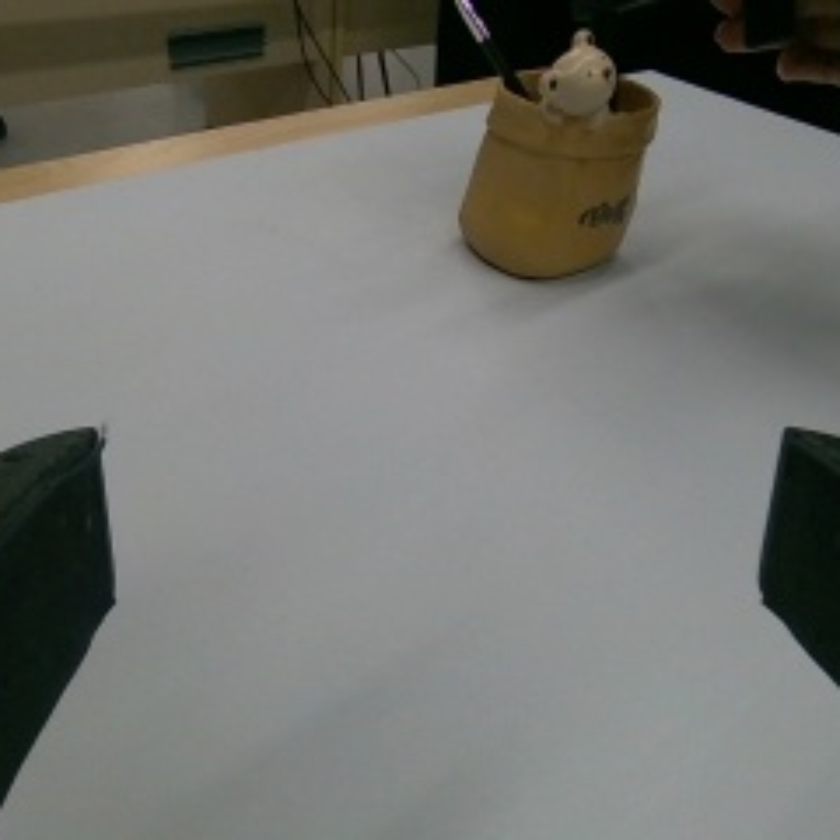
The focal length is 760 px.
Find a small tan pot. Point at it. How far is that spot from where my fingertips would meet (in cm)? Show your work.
Where the fingertips would meet: pixel (422, 468), depth ~ 11.4 cm
Small tan pot: pixel (554, 176), depth ~ 33.2 cm
Ahead = object depth - fingertip depth = 33.2 - 11.4 = 21.8 cm
Right of the fingertips ~ 7.7 cm
Down from the fingertips ~ -11.3 cm
Distance = sqrt(ahead**2 + right**2 + down**2) = sqrt(21.8**2 + 7.7**2 + (-11.3)**2) = 25.7 cm
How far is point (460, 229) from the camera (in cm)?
40.3
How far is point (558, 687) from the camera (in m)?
0.199
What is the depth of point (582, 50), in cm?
30.4
